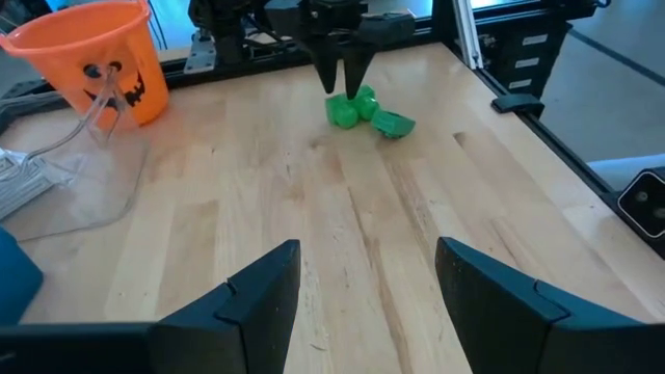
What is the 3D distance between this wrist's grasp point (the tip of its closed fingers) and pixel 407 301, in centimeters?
17.9

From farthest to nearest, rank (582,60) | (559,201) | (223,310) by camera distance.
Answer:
(582,60)
(559,201)
(223,310)

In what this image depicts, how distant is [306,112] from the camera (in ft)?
1.542

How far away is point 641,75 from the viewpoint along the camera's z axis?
6.052 ft

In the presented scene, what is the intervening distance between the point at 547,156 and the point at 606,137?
5.090ft

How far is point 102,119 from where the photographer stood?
449 millimetres

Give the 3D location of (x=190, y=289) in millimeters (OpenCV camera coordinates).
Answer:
(-127, 87, 294)

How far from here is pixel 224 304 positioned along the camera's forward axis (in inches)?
2.51

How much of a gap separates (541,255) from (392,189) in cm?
14.6

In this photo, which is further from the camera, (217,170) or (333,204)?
(217,170)

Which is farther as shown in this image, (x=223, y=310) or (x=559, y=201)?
(x=559, y=201)

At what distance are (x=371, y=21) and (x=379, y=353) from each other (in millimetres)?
293

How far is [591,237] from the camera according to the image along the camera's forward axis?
0.954ft

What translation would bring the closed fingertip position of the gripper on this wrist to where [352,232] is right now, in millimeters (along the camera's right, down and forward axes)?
(6, 20, 211)

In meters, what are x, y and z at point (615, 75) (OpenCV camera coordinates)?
(1.575, -0.648, 1.871)

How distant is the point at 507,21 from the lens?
577 millimetres

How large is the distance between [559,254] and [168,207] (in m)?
0.384

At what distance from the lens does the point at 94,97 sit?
0.419m

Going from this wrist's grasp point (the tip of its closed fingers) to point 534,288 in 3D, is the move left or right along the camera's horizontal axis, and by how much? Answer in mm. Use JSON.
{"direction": "right", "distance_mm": 31}

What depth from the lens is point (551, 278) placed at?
0.883ft

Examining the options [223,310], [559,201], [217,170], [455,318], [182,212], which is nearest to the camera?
[223,310]

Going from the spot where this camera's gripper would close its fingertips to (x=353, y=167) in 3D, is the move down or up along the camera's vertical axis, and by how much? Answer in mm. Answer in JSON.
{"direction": "up", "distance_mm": 45}

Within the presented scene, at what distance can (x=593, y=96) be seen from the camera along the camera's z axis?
175.9 cm

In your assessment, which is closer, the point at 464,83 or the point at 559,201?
the point at 559,201

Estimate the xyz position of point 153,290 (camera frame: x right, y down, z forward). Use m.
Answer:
(-0.162, 0.089, 0.297)

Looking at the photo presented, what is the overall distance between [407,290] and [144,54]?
435mm

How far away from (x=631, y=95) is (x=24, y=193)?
2.383 metres
